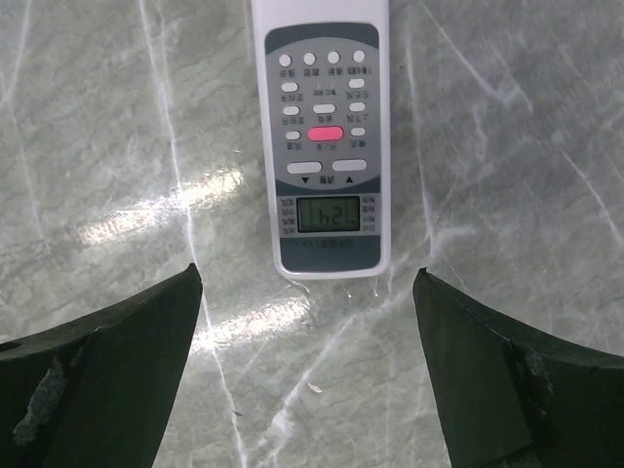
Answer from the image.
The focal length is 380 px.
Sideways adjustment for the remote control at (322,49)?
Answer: 0.6 cm right
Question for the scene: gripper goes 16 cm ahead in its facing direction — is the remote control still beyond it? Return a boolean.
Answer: False
